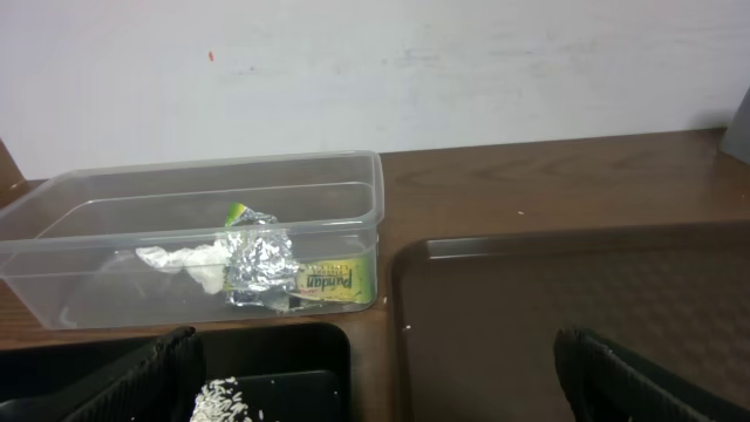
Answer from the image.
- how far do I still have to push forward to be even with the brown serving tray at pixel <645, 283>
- 202 millimeters along the approach axis.
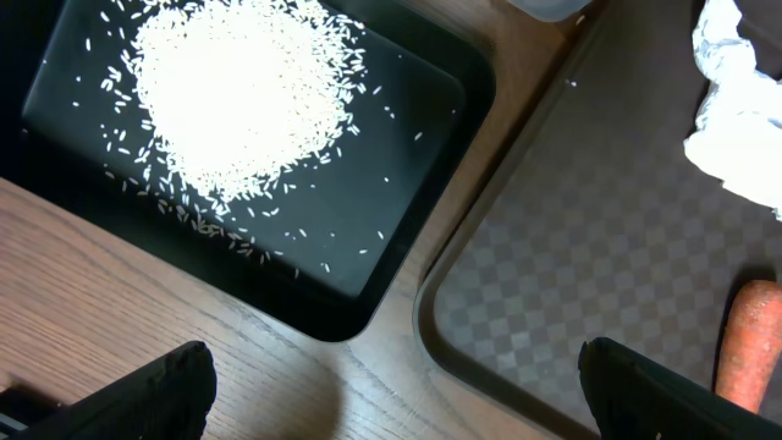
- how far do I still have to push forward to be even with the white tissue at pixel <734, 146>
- 168 millimeters along the approach axis.
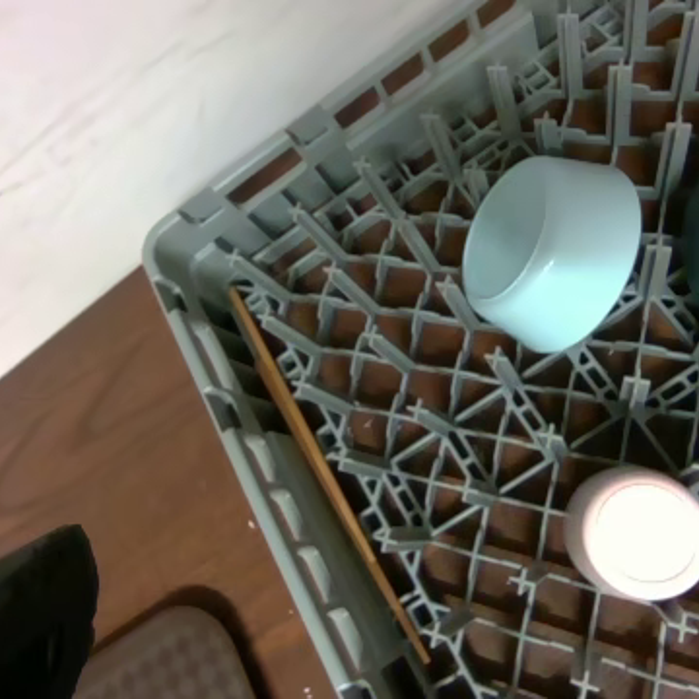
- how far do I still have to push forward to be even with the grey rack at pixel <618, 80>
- 343 millimeters along the approach axis.
